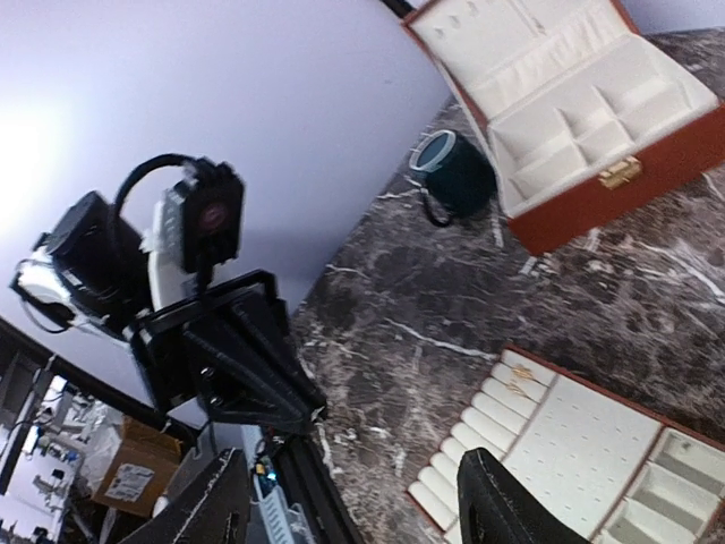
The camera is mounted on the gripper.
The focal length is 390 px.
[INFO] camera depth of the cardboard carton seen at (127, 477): 0.69 meters
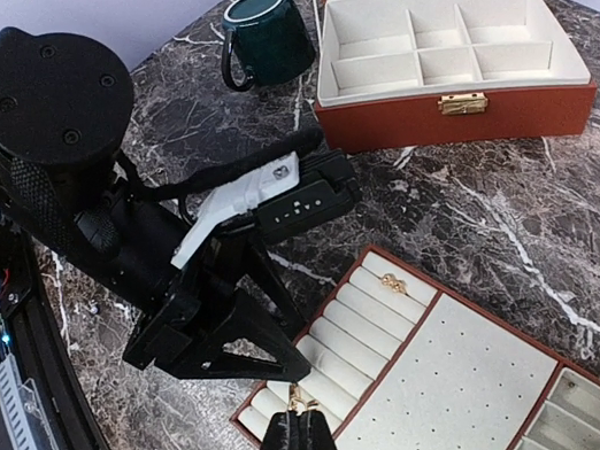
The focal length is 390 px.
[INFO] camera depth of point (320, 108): 0.30 meters
